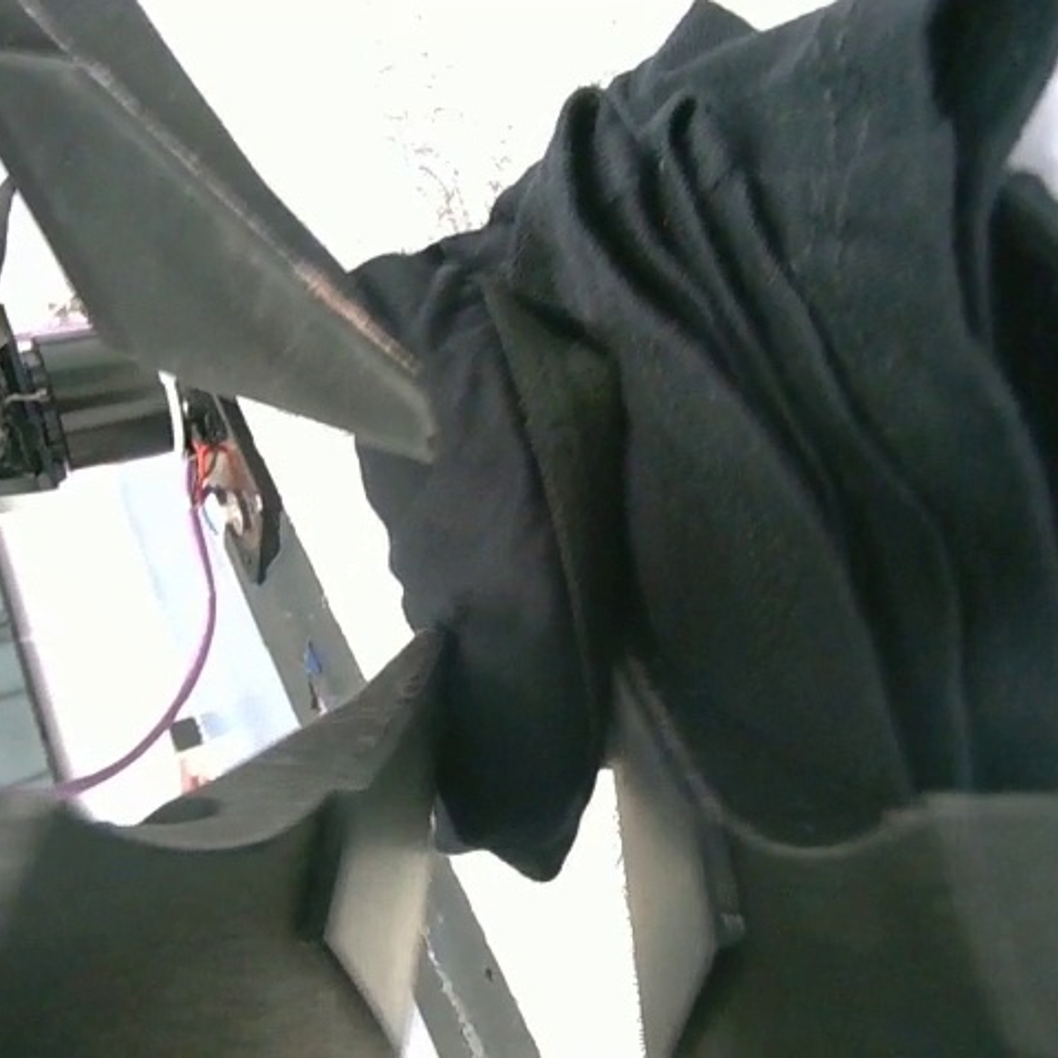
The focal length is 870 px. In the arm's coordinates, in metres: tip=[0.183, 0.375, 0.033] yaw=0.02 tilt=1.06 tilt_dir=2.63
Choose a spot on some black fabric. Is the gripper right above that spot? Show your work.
Black fabric: at (829, 380)
Spot straight below the gripper: (612, 620)
Offset right in the picture ≈ 0.057 m
Offset up in the picture ≈ 0.059 m
Picture right, in the arm's axes = (cos(yaw), sin(yaw)) = (cos(0.02), sin(0.02)) = (1.000, 0.020)
Picture up, in the arm's axes = (-sin(yaw), cos(yaw)) = (-0.020, 1.000)
Move = offset right × picture right + offset up × picture up = 0.057 × (1.000, 0.020) + 0.059 × (-0.020, 1.000) = (0.056, 0.060) m
Target = tip + move = (0.183, 0.375) + (0.056, 0.060) = (0.239, 0.435) m
Distance to move = √(0.056² + 0.060²) = 0.082 m
Lined up (within 0.02 m)? 0.082 ≥ 0.02, so no
